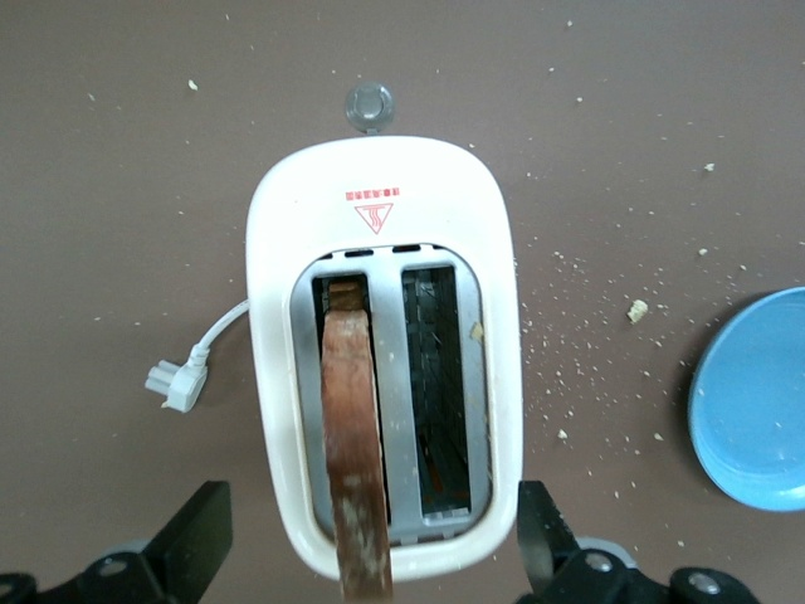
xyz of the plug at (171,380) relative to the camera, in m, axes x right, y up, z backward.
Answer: (-0.174, -0.054, -0.359)
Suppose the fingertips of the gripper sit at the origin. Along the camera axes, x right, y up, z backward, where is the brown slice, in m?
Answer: (-0.011, 0.040, -0.010)
